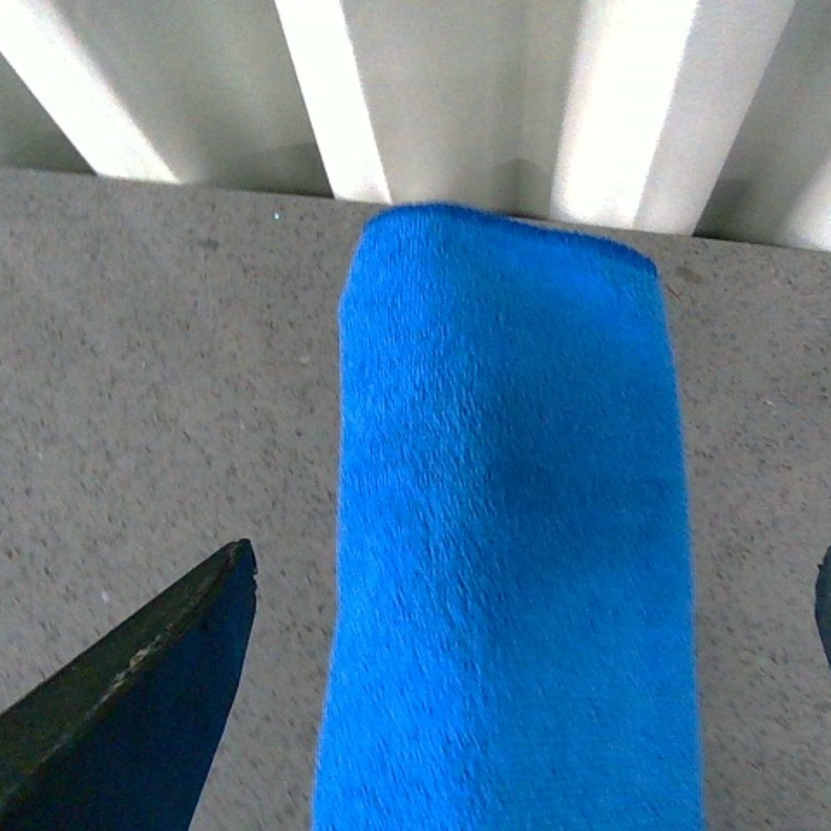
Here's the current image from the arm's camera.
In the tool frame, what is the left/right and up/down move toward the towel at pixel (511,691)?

right 0.1in, down 3.0in

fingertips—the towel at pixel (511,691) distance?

approx. 3.4in

